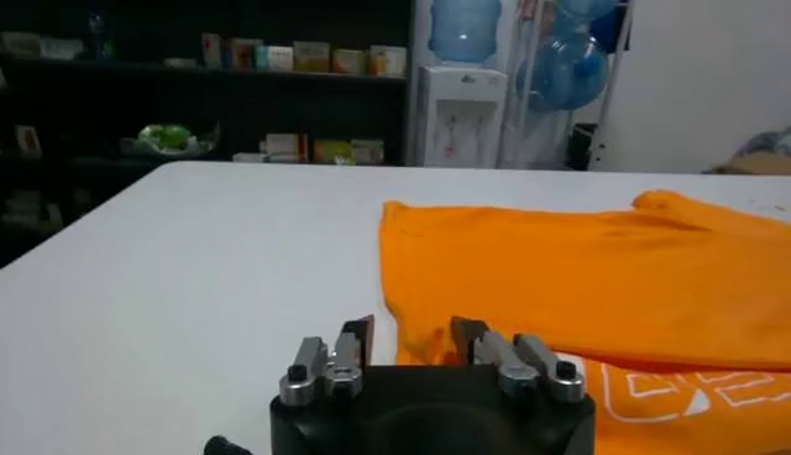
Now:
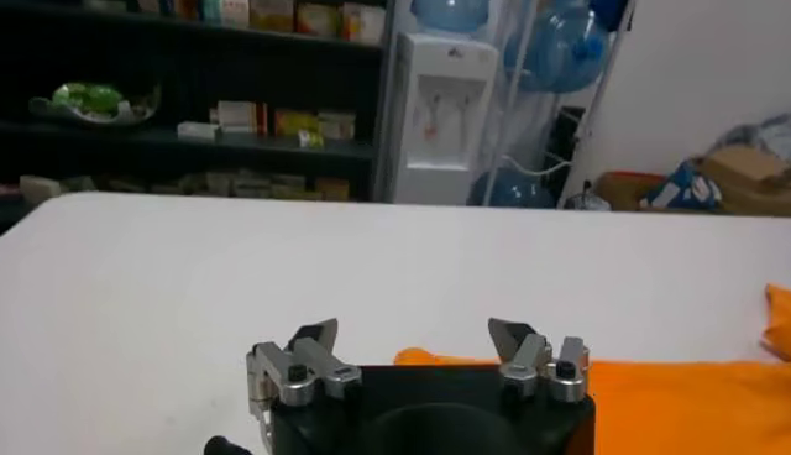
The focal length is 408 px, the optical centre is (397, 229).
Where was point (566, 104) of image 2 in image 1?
[579, 122]
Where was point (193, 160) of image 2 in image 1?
hidden
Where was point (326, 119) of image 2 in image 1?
[358, 145]
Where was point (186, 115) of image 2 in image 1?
[240, 148]
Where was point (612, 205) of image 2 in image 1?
hidden
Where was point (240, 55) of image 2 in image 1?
[285, 95]
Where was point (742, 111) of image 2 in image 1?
[761, 120]
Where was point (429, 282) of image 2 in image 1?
[415, 203]
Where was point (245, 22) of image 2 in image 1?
[289, 67]
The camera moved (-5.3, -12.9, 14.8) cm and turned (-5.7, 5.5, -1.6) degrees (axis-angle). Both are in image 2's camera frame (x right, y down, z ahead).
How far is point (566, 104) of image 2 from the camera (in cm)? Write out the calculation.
In image 1: (579, 122)
Lens distortion: small
Corrected for the turn = (579, 122) rotated by (5.7, -5.5, 1.6) degrees = (542, 87)
Disparity in x = 542 - 566 = -24 px
Pixels from centre = 542 - 397 = 145 px
Depth = (focal length * move right - pixels from centre * move ahead) / disparity = (408 * (-5.3) - 145 * 14.8) / (-24) = (-2162.4 - 2146) / (-24) = -4308.4 / (-24) = 179.5 cm
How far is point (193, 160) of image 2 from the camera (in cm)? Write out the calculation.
In image 1: hidden, so can't triangulate
Estimated depth ~ 168.3 cm
